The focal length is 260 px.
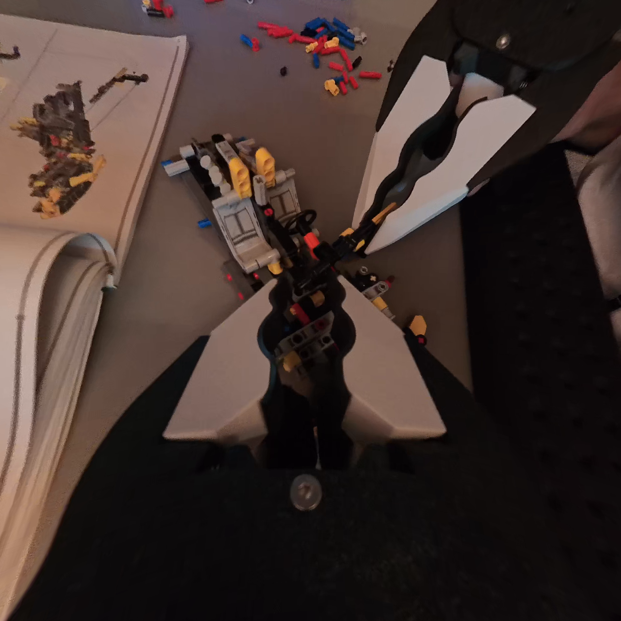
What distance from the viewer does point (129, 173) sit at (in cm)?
20.0

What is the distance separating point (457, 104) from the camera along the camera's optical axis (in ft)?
0.517

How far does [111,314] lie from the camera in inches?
6.51

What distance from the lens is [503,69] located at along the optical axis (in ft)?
0.428

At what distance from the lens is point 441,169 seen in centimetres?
14.1

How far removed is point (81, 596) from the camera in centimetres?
3.8

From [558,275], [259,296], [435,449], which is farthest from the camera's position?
[558,275]

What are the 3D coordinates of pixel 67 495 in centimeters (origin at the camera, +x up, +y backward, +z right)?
(-9.4, -13.2, -12.3)

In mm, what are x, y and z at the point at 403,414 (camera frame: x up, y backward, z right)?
(-27, -68, 24)

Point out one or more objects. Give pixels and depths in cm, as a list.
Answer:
- open instruction booklet (67, 134): 20.7 cm

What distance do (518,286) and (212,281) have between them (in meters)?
0.216

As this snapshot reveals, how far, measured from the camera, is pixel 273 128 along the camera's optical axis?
23.9cm

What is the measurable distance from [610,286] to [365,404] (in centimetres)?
25.6

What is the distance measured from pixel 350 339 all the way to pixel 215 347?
48mm

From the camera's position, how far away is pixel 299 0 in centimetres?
31.9

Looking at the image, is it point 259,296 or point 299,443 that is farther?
point 299,443

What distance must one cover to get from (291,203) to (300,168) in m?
0.074

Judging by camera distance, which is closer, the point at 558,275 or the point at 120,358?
the point at 120,358
